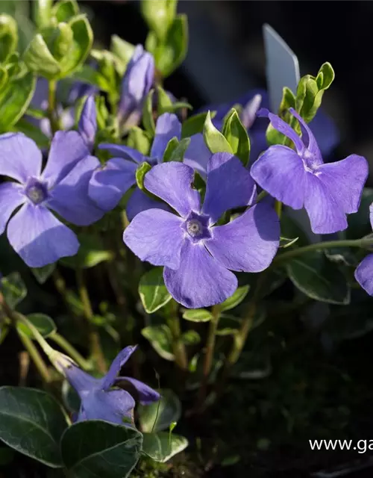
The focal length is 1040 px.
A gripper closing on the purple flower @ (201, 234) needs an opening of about 30 mm.
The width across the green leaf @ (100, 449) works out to 11 mm.
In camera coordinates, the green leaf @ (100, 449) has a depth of 211 mm.
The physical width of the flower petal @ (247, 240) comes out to 14 mm.
